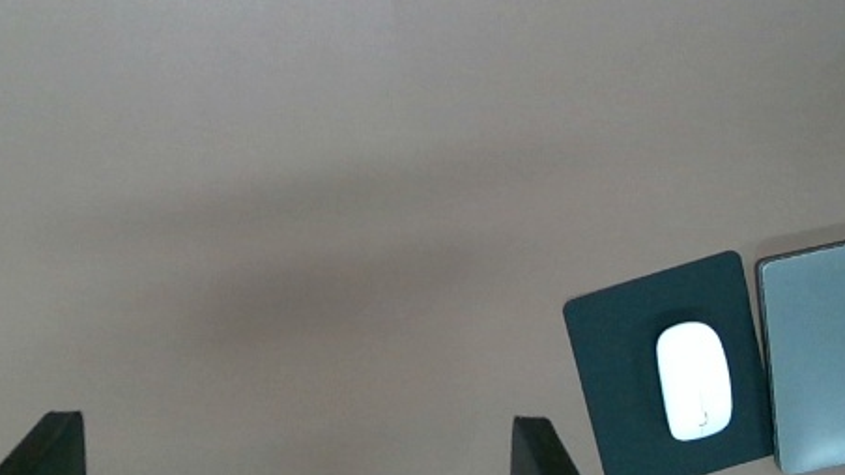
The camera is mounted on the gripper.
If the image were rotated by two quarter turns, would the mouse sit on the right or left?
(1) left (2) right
1
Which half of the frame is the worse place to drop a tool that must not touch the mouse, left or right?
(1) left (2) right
2
